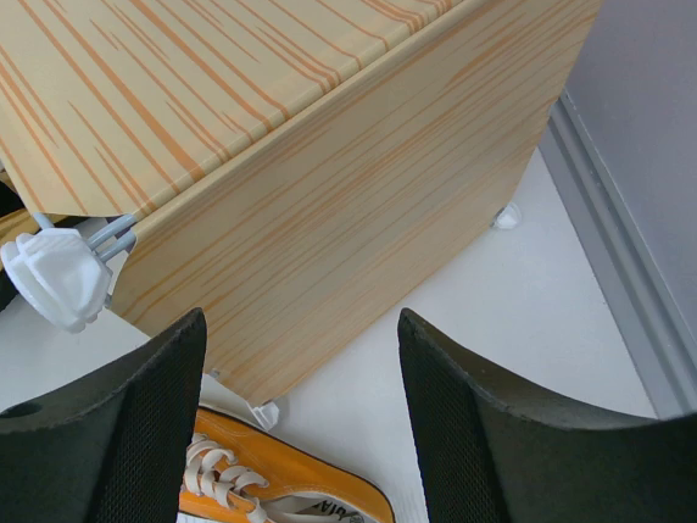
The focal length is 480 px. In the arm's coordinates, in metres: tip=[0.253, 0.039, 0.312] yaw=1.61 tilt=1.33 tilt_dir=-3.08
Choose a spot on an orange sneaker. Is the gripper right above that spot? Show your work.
Orange sneaker: pixel (284, 500)
Spot straight below the gripper: (345, 429)
Gap right in the image: about -0.047 m
Gap up in the image: about -0.055 m
Image right, in the arm's axes = (cos(yaw), sin(yaw)) = (cos(1.61), sin(1.61)) = (-0.039, 0.999)
Image up, in the arm's axes = (-sin(yaw), cos(yaw)) = (-0.999, -0.039)
Move = gap right * image right + gap up * image up = -0.047 * (-0.039, 0.999) + (-0.055) * (-0.999, -0.039) = (0.057, -0.045) m
New position = tip + move = (0.253, 0.039) + (0.057, -0.045) = (0.310, -0.006) m
Length of the move = sqrt(0.057^2 + (-0.045)^2) = 0.073 m
Lined up (within 0.02 m)? 0.073 >= 0.02, so no
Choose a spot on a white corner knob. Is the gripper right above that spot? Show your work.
White corner knob: pixel (57, 278)
Spot straight below the gripper: (345, 429)
Gap right in the image: about -0.068 m
Gap up in the image: about 0.008 m
Image right, in the arm's axes = (cos(yaw), sin(yaw)) = (cos(1.61), sin(1.61)) = (-0.039, 0.999)
Image up, in the arm's axes = (-sin(yaw), cos(yaw)) = (-0.999, -0.039)
Move = gap right * image right + gap up * image up = -0.068 * (-0.039, 0.999) + 0.008 * (-0.999, -0.039) = (-0.005, -0.068) m
New position = tip + move = (0.253, 0.039) + (-0.005, -0.068) = (0.248, -0.029) m
Length of the move = sqrt((-0.005)^2 + (-0.068)^2) = 0.068 m
Lined up (within 0.02 m)? 0.068 >= 0.02, so no
